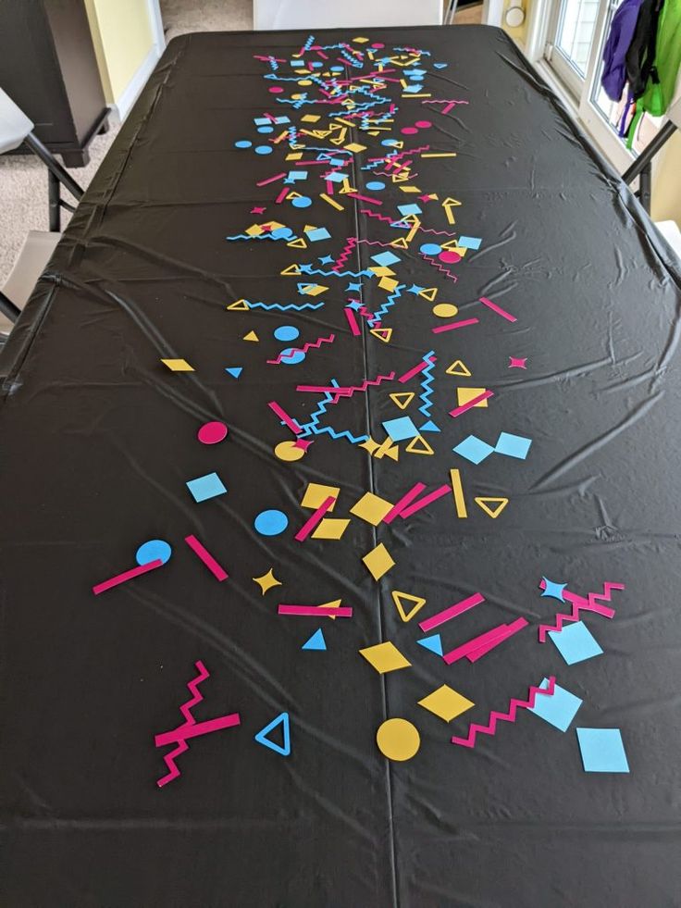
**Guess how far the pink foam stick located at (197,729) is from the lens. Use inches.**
Approx. 32.1 inches.

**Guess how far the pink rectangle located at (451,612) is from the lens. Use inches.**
Approx. 35.1 inches.

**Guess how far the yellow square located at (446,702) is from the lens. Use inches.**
Approx. 32.6 inches.

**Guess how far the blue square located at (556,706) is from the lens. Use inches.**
Approx. 32.4 inches.

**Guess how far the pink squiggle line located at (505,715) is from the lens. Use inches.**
Approx. 32.3 inches.

